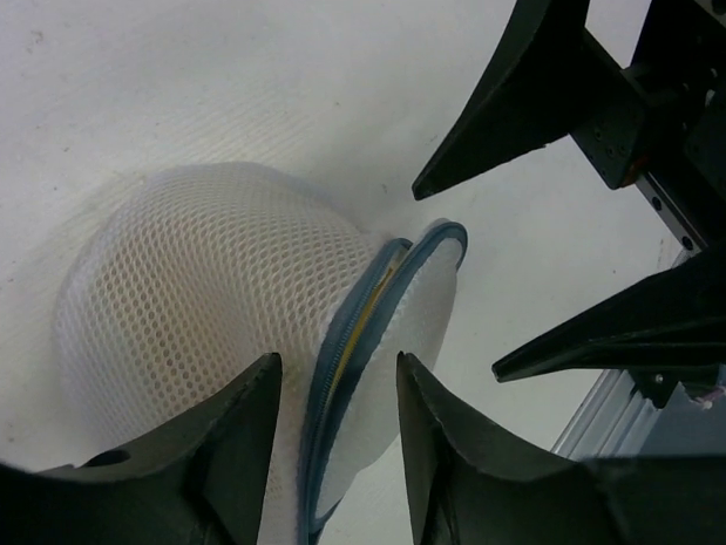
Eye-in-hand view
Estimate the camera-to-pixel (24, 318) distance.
Approximately 22.4cm.
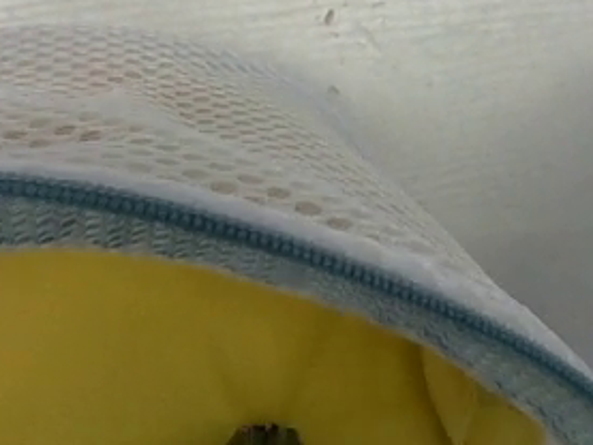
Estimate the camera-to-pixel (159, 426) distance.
Approximately 14.6cm.
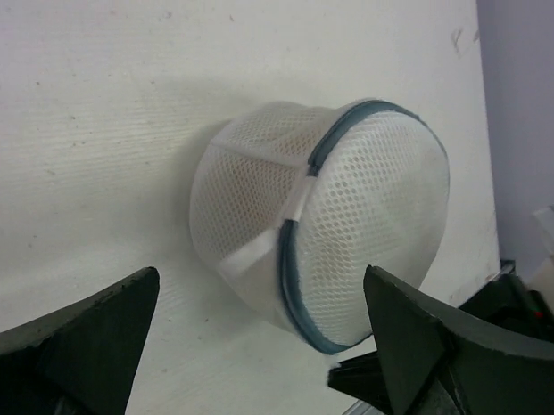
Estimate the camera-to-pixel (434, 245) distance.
Approximately 25.3cm.
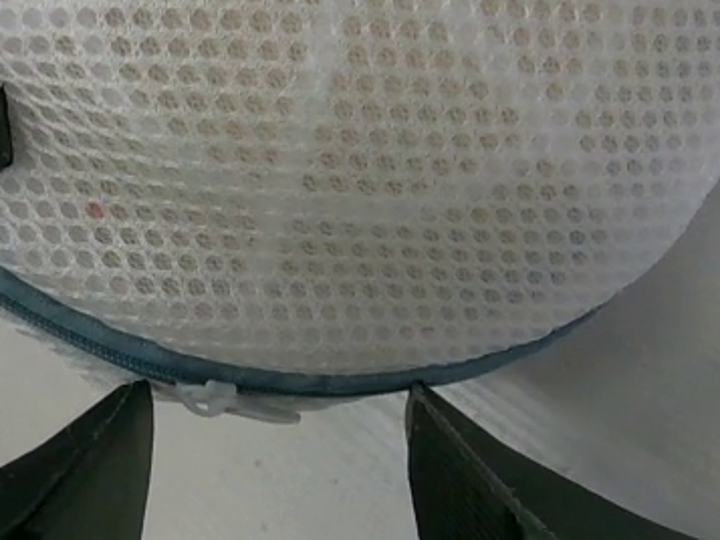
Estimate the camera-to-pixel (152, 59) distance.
Approximately 11.7cm.
